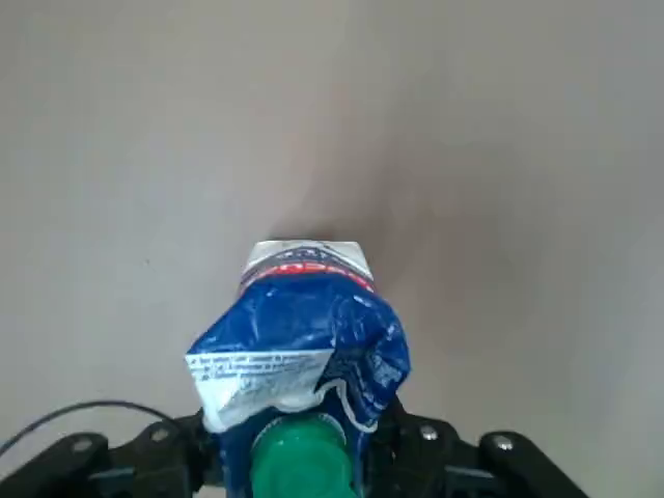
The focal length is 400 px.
Input: closest to cam between the surface at (x=559, y=451) and the surface at (x=174, y=167)?
Output: the surface at (x=174, y=167)
Input: What is the depth value of the surface at (x=387, y=108)?
Output: 30.2 cm
Input: Q: distance between the surface at (x=128, y=55) and the surface at (x=1, y=200)?
Output: 13.9 cm
Input: How far is the surface at (x=387, y=108) to the surface at (x=272, y=150)?
Output: 9.2 cm
Input: From the viewpoint of this shot, is the surface at (x=167, y=147) under 20 cm away? True or false?
Output: false
Input: From where this photo was taken, how far away is the surface at (x=272, y=150)?
Output: 29.9 cm
